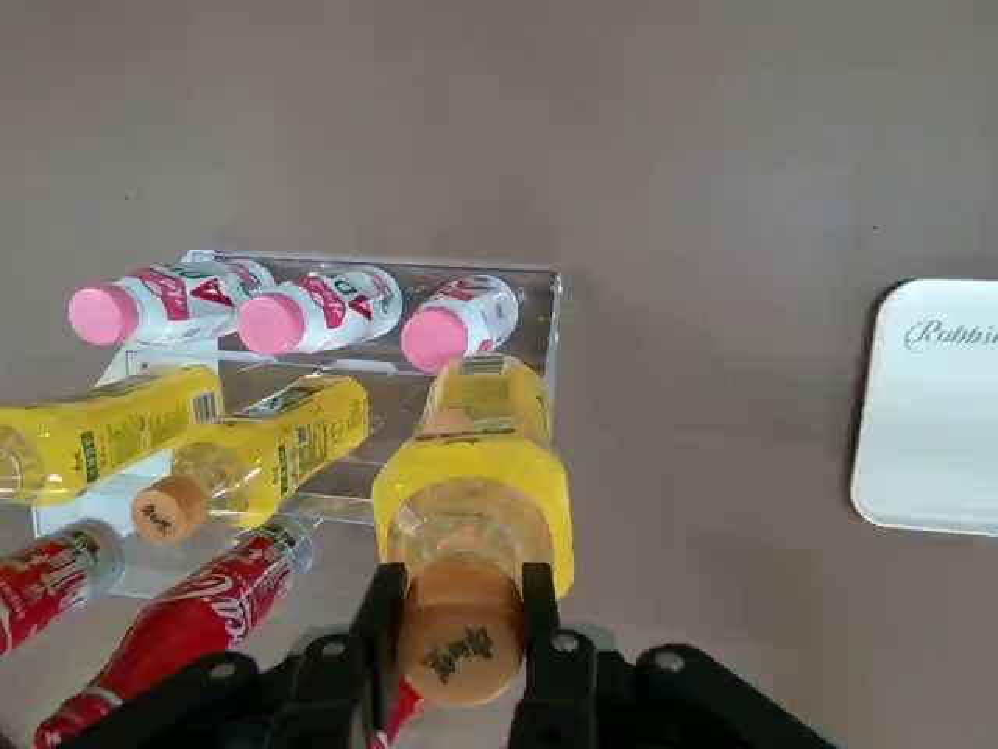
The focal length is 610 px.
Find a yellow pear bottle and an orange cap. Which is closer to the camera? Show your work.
Yellow pear bottle: pixel (473, 492), depth ≈ 16.8 cm
Orange cap: pixel (172, 507), depth ≈ 29.1 cm
Comparison: 16.8 < 29.1
Answer: yellow pear bottle
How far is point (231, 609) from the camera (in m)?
0.329
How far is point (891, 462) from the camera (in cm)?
53.1
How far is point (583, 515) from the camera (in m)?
0.588
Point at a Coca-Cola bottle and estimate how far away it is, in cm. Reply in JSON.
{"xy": [206, 615], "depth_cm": 31.5}
